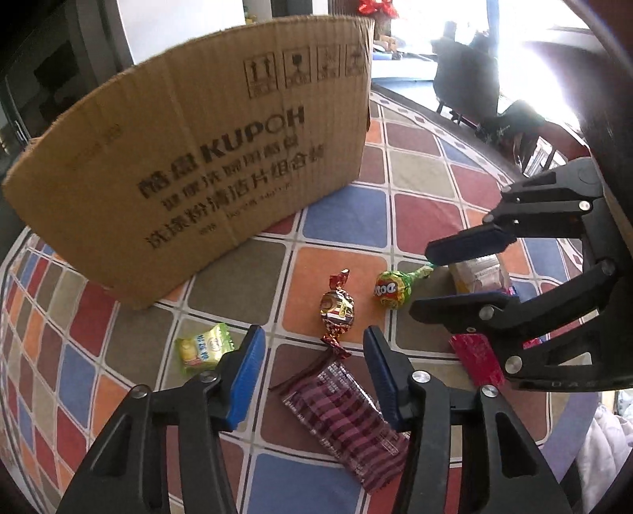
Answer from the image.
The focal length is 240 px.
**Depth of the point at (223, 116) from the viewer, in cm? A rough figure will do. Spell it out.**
Ten centimetres.

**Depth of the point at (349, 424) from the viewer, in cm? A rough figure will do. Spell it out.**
Twelve centimetres.

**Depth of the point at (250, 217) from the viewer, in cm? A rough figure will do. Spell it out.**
Seventeen centimetres.

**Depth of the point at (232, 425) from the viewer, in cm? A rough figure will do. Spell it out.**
Six centimetres.

